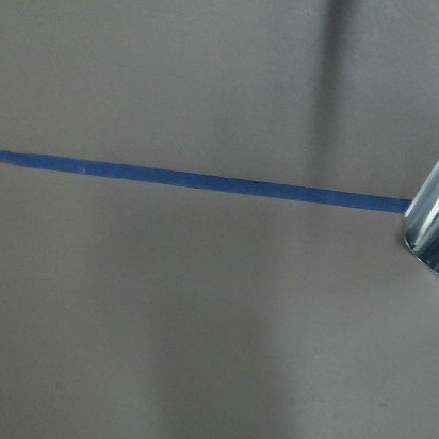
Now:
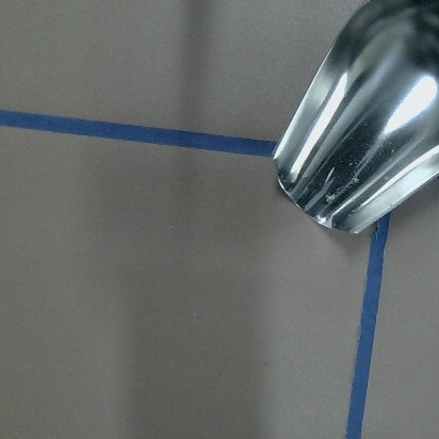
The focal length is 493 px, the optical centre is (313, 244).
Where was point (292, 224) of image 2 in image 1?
[410, 273]
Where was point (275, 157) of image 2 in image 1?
[401, 214]
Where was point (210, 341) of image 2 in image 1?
[331, 382]
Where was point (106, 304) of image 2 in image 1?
[234, 346]
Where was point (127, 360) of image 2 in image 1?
[252, 399]
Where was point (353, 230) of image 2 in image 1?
out of view
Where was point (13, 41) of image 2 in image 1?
[156, 103]
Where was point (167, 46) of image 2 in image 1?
[300, 110]
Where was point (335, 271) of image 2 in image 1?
out of view
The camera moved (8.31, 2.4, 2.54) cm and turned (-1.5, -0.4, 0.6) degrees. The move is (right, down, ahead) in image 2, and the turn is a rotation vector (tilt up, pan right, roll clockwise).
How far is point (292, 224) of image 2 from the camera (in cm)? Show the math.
In image 1: (410, 273)
Lens distortion: small
Without the rotation = (410, 273) rotated by (1.5, 0.4, -0.6) degrees = (414, 259)
Disparity in x = 414 - 292 = 122 px
Pixels from centre = 414 - 313 = 101 px
Depth = (focal length * move right - pixels from centre * move ahead) / disparity = (493 * 8.31 - 101 * 2.54) / 122 = (4096.83 - 256.54) / 122 = 3840.29 / 122 = 31.5 cm
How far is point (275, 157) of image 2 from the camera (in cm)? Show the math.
In image 1: (401, 214)
Lens distortion: small
Without the rotation = (401, 214) rotated by (1.5, 0.4, -0.6) degrees = (404, 200)
Disparity in x = 404 - 275 = 129 px
Pixels from centre = 404 - 313 = 91 px
Depth = (focal length * move right - pixels from centre * move ahead) / disparity = (493 * 8.31 - 91 * 2.54) / 129 = (4096.83 - 231.14) / 129 = 3865.69 / 129 = 30.0 cm
